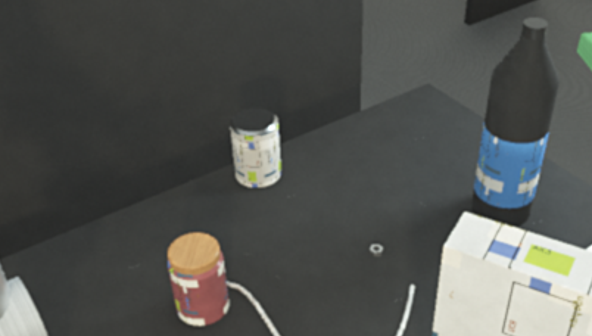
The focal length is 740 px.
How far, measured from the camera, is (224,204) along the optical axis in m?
1.170

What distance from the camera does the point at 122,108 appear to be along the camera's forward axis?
1344 mm

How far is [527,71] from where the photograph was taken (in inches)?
37.67

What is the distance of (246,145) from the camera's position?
3.751ft

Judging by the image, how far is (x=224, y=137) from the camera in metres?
1.514
